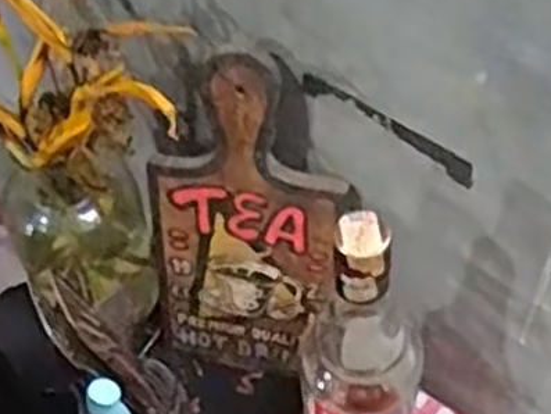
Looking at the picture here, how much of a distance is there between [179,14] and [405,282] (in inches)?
9.40

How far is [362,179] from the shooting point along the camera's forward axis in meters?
0.65

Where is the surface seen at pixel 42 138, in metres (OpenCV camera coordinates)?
(-0.161, -0.047, 0.676)

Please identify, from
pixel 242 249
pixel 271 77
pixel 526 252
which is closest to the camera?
pixel 526 252

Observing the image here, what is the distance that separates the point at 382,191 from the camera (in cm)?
64.0

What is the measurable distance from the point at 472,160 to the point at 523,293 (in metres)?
0.10

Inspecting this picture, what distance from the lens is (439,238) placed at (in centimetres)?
63.0

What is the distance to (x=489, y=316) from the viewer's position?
0.65 m

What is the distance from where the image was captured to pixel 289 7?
1.908 feet

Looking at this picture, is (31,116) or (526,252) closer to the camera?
(526,252)

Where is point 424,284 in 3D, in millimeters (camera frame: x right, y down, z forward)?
(103, 54, 671)

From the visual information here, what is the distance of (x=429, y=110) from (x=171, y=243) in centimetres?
24.9

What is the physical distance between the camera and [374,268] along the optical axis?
1.619 ft

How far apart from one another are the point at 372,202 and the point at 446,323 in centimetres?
10.3

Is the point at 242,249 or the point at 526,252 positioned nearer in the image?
the point at 526,252

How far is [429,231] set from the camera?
631 millimetres

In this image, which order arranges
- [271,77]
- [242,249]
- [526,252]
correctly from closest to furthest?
1. [526,252]
2. [271,77]
3. [242,249]

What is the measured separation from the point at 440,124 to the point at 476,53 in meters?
0.06

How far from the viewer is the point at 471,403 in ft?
2.37

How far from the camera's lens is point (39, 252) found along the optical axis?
0.77m

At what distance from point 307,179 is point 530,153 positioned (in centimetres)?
17.7

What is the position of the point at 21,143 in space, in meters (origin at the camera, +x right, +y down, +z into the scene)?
(-0.175, -0.043, 0.676)
